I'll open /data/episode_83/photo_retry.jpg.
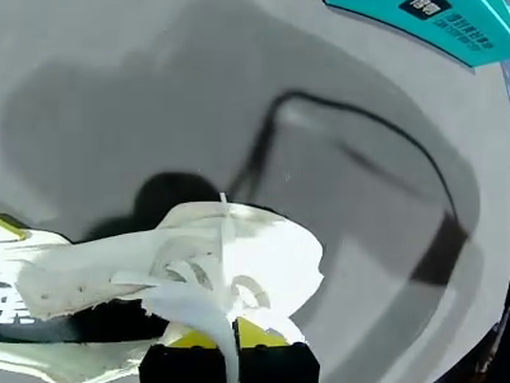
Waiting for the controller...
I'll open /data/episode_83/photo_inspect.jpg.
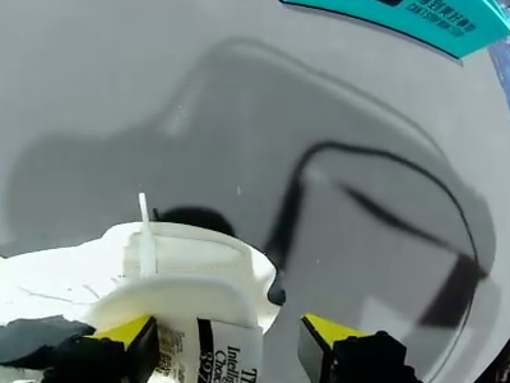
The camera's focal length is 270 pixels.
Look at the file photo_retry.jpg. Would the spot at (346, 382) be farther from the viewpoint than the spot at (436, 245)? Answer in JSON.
{"estimate": false}
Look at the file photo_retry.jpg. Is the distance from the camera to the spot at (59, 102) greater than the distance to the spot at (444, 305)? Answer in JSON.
{"estimate": false}
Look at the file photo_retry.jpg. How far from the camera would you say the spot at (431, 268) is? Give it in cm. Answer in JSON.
{"estimate_cm": 31.1}
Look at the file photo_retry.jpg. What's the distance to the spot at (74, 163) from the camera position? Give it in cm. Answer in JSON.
{"estimate_cm": 18.2}
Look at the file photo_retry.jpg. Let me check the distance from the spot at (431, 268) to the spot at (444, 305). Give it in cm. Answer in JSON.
{"estimate_cm": 9.8}
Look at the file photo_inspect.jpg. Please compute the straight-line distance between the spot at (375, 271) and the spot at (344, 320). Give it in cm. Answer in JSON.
{"estimate_cm": 5.5}
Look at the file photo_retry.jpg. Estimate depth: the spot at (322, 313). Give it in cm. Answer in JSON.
{"estimate_cm": 25.3}
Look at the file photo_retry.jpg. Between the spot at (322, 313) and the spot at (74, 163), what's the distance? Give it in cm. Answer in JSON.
{"estimate_cm": 27.1}
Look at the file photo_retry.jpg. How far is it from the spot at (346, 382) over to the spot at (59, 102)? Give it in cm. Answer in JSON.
{"estimate_cm": 44.0}
